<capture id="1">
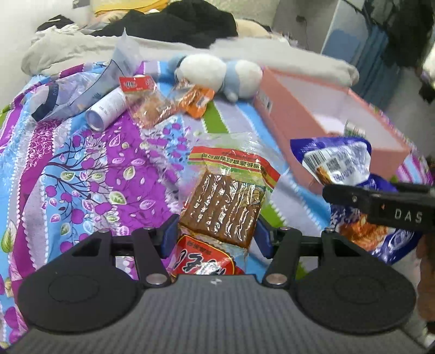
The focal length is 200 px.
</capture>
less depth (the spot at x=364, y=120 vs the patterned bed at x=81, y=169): patterned bed at x=81, y=169
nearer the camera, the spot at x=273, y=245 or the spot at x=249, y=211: spot at x=273, y=245
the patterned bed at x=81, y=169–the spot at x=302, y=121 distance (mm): 392
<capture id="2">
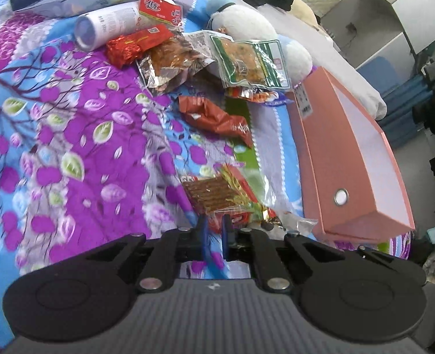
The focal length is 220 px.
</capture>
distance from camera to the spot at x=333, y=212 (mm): 267
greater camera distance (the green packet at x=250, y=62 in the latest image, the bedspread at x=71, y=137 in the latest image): green packet
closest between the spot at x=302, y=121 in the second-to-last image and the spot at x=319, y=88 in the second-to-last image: spot at x=302, y=121 in the second-to-last image
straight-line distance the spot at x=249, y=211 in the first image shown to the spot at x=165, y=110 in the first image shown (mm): 358
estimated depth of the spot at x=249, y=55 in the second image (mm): 322
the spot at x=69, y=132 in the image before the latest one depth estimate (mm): 320
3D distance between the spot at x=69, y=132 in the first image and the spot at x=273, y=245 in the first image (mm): 407
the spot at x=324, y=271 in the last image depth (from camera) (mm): 63
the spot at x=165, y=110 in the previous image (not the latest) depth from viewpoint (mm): 430
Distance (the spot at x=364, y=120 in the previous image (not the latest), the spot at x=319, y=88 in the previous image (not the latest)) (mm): 176
